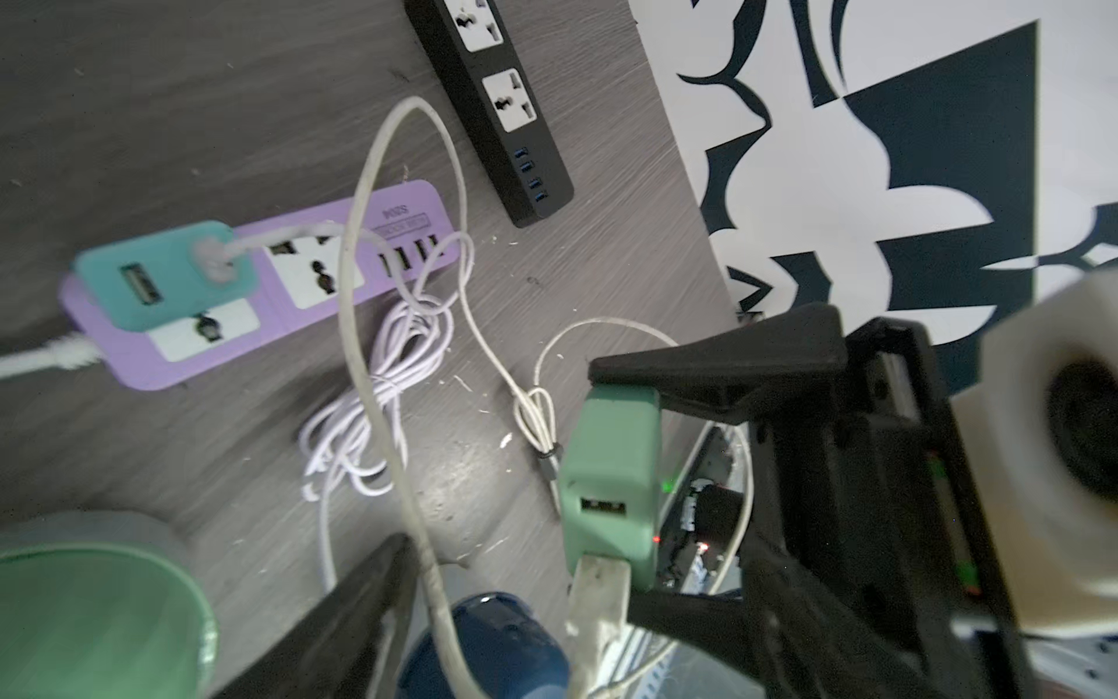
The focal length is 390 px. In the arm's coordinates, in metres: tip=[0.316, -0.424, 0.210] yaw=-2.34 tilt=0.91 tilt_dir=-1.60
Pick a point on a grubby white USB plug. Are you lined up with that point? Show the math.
Grubby white USB plug: at (597, 589)
Going straight down, the gripper lands at: (570, 557)
Gap right in the picture ≈ 0.002 m
Gap up in the picture ≈ -0.005 m
Picture right, in the arm's axes = (cos(yaw), sin(yaw)) = (cos(-2.34), sin(-2.34)) = (-0.696, -0.718)
Picture up, in the arm's axes = (-sin(yaw), cos(yaw)) = (0.718, -0.696)
Move = gap right × picture right + gap up × picture up = 0.002 × (-0.696, -0.718) + (-0.005) × (0.718, -0.696) = (-0.005, 0.002) m
Target = tip + move = (0.316, -0.424) + (-0.005, 0.002) = (0.311, -0.422) m
Length of the move = √((-0.005)² + 0.002²) = 0.005 m
Lined up (within 0.02 m)? 0.005 < 0.02, so yes
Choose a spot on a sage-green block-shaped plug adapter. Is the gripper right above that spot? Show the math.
Sage-green block-shaped plug adapter: at (604, 436)
Going straight down, the gripper lands at: (570, 557)
Gap right in the picture ≈ 0.008 m
Gap up in the picture ≈ 0.027 m
Picture right, in the arm's axes = (cos(yaw), sin(yaw)) = (cos(-2.34), sin(-2.34)) = (-0.696, -0.718)
Picture up, in the arm's axes = (-sin(yaw), cos(yaw)) = (0.718, -0.696)
Move = gap right × picture right + gap up × picture up = 0.008 × (-0.696, -0.718) + 0.027 × (0.718, -0.696) = (0.014, -0.025) m
Target = tip + move = (0.316, -0.424) + (0.014, -0.025) = (0.330, -0.449) m
Length of the move = √(0.014² + (-0.025)²) = 0.029 m
Lined up (within 0.02 m)? 0.029 ≥ 0.02, so no
